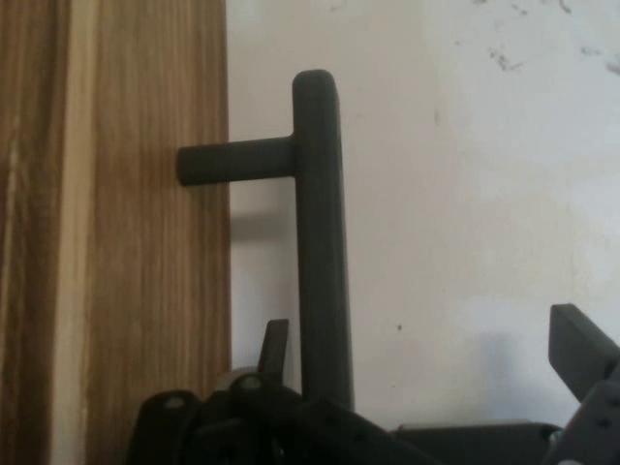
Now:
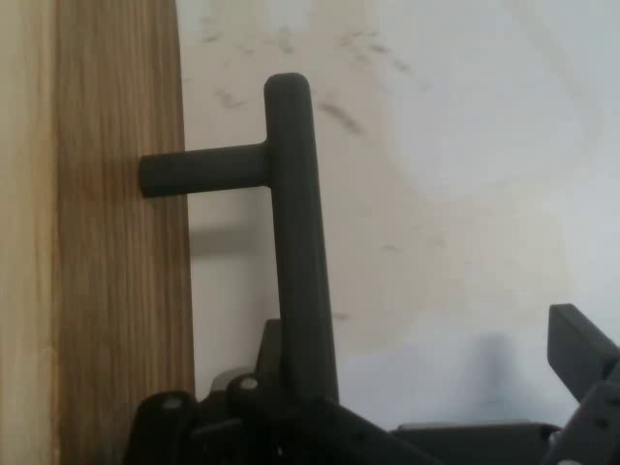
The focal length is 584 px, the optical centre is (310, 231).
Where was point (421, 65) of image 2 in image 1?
out of view
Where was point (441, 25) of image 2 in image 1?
out of view
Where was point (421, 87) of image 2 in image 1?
out of view
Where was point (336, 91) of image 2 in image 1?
out of view
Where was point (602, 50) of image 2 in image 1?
out of view
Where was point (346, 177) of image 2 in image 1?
out of view
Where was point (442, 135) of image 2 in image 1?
out of view
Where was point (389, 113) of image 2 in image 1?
out of view
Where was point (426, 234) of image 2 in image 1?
out of view
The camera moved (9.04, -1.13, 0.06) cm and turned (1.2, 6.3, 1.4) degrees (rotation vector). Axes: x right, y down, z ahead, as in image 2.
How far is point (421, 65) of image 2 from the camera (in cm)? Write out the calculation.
Same point in image 1: out of view, so can't triangulate
Depth by eye ~ 25.4 cm
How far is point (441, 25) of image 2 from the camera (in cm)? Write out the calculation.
Same point in image 1: out of view, so can't triangulate
Depth by eye ~ 25.6 cm
